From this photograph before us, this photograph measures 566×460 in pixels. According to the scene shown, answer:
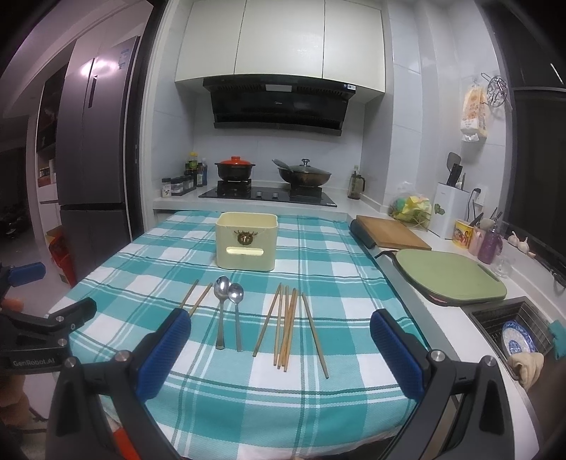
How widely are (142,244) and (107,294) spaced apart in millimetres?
296

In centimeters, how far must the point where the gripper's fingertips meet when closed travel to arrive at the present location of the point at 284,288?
39.2

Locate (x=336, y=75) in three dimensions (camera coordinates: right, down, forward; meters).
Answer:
(0.320, -0.941, 0.910)

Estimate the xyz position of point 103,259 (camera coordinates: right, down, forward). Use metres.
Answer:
(-1.198, 0.098, 1.119)

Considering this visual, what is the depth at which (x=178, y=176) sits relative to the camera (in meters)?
1.20

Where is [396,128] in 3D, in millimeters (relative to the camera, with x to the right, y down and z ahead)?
(618, -613, 910)

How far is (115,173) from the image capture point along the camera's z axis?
90.4 centimetres

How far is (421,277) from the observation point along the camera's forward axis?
43.8 centimetres

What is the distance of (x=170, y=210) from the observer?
1047 mm

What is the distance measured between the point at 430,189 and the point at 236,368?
1.12 metres

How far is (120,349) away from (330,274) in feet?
1.75

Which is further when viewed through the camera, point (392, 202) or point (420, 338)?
point (392, 202)

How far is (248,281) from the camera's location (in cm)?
53.0

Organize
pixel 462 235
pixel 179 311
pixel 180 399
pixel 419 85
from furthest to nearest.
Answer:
1. pixel 419 85
2. pixel 462 235
3. pixel 180 399
4. pixel 179 311

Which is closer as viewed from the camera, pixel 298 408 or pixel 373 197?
pixel 298 408

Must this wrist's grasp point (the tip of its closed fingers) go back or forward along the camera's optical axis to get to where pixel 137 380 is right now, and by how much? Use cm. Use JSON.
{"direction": "back", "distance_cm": 7.4}

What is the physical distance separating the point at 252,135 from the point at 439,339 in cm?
154.9

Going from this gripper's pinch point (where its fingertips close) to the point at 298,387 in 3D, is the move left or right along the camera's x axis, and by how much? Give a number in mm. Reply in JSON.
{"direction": "right", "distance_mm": 27}

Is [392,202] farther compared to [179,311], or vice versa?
[392,202]

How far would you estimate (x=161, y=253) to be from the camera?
0.61 meters

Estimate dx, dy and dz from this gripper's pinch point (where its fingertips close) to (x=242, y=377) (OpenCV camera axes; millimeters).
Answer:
(-56, 161, 148)

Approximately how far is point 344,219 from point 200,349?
2.924 ft

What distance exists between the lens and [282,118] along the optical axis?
1255mm

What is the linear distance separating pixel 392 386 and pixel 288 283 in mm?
344

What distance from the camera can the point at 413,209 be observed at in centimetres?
86.9

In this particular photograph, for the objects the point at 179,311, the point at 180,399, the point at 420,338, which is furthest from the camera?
the point at 420,338

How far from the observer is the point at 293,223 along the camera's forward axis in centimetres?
97.6
